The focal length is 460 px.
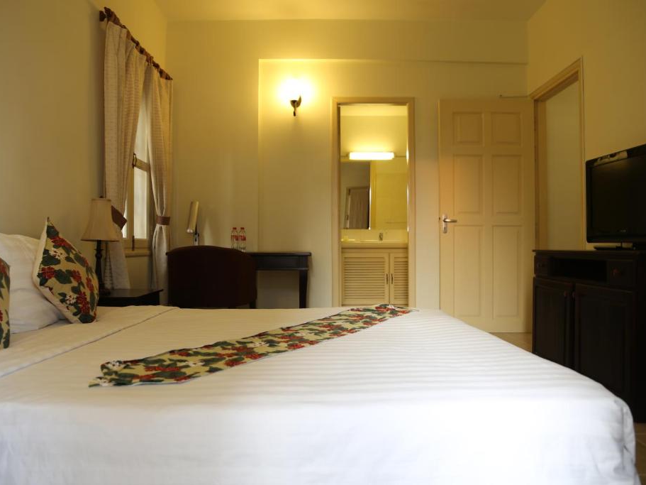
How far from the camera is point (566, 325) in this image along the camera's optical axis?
2.81 meters

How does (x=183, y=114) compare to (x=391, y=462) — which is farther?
(x=183, y=114)

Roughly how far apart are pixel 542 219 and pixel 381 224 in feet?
6.22

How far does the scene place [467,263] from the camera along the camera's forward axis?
4381mm

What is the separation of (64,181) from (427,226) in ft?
10.2

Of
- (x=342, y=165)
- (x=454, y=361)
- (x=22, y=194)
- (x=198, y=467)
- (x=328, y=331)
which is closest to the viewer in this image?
(x=198, y=467)

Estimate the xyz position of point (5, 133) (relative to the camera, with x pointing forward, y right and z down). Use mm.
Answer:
(2178, -1535, -527)

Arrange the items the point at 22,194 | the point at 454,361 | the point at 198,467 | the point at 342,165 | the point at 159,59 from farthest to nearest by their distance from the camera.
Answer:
the point at 342,165, the point at 159,59, the point at 22,194, the point at 454,361, the point at 198,467

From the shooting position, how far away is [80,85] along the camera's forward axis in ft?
9.33

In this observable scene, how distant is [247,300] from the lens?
3737 millimetres

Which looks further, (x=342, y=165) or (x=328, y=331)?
(x=342, y=165)

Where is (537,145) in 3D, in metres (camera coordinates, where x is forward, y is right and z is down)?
(4.45, 2.07, -0.93)

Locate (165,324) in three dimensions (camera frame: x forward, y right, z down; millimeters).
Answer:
(1801, -625, 324)

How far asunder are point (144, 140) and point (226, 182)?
826 mm

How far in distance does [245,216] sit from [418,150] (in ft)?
5.91

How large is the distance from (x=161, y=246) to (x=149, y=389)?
323cm

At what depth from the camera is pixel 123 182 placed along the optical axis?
321cm

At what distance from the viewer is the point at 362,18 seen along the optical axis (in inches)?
171

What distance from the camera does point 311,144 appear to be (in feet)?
14.7

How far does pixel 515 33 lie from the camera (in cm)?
445

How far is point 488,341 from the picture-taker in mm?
1450

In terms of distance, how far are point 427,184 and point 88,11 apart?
3118mm

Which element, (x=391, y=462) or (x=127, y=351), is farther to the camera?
(x=127, y=351)
